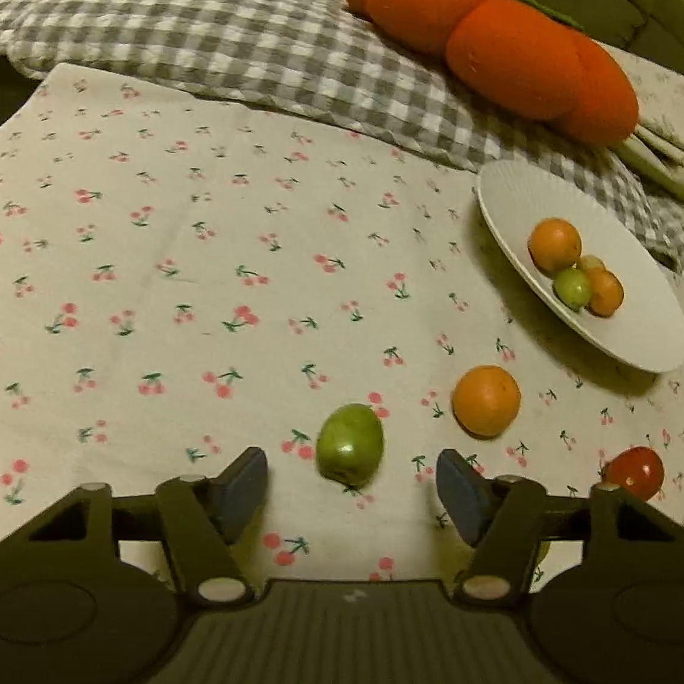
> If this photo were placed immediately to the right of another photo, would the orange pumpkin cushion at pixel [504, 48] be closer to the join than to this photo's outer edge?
no
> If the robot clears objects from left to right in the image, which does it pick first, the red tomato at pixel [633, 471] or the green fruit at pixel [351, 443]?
the green fruit
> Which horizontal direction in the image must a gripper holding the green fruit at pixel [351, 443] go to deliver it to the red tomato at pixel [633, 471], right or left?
right
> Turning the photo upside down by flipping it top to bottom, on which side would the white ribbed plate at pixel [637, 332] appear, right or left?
right
